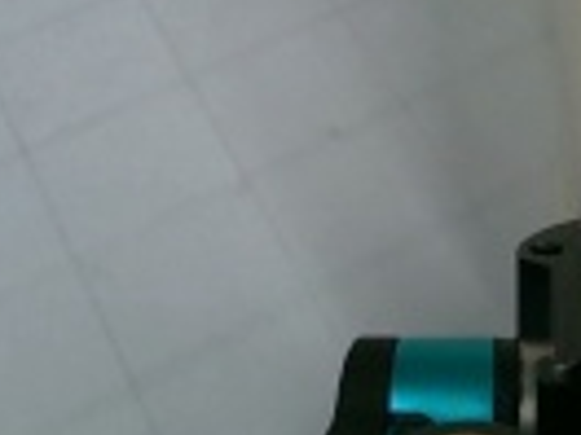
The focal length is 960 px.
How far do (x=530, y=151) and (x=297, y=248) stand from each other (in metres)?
0.035

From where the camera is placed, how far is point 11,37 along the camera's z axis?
154 mm

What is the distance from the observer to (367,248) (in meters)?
0.127

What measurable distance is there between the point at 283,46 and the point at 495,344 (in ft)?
0.242

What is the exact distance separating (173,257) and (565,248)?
56 mm

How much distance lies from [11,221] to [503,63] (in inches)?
2.80

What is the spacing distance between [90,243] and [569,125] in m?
0.067

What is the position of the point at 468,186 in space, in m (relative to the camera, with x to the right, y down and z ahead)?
(0.024, -0.004, 0.129)

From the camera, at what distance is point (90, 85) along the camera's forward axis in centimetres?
14.8

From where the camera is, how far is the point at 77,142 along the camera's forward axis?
0.143 m

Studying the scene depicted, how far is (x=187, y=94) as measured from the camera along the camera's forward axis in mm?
144

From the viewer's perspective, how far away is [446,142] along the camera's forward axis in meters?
0.133

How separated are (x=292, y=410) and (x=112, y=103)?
0.178 feet

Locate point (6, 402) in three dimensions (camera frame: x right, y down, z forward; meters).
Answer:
(-0.033, 0.023, 0.125)

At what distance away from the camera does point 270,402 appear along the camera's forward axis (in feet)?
0.391

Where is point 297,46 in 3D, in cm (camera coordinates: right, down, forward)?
(0.2, -2.5, 14.6)

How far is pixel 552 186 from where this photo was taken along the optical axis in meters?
0.127

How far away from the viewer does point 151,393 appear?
122mm
